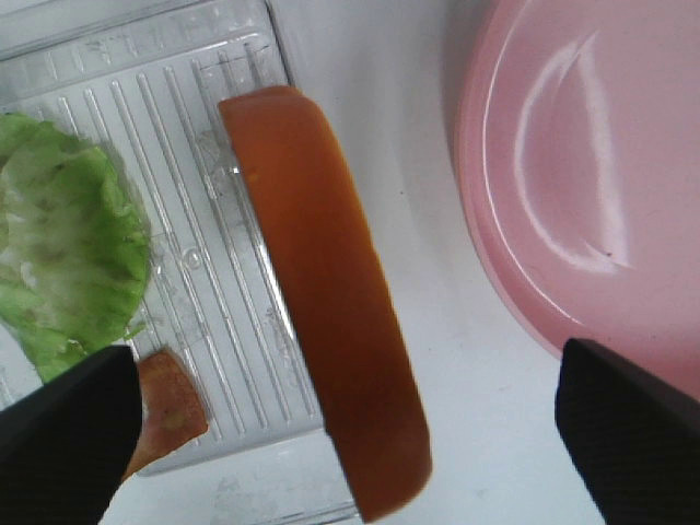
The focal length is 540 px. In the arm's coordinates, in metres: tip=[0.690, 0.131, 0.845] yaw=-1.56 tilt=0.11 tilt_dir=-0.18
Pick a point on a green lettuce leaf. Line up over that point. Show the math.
Green lettuce leaf: pixel (66, 273)
Spot straight below the gripper: (347, 380)
Gap right in the picture ≈ -0.109 m
Gap up in the picture ≈ -0.010 m (measured parallel to the ground, though from here the point appears above the landing spot)
Picture right, in the arm's axes = (cos(yaw), sin(yaw)) = (cos(-1.56), sin(-1.56)) = (0.011, -1.000)
Picture up, in the arm's axes = (-sin(yaw), cos(yaw)) = (1.000, 0.011)
Move = gap right × picture right + gap up × picture up = -0.109 × (0.011, -1.000) + (-0.010) × (1.000, 0.011) = (-0.011, 0.109) m
New position = tip + move = (0.690, 0.131) + (-0.011, 0.109) = (0.679, 0.240) m
Distance to move = √((-0.011)² + 0.109²) = 0.110 m
Already lined up (within 0.02 m)? 0.110 ≥ 0.02, so no
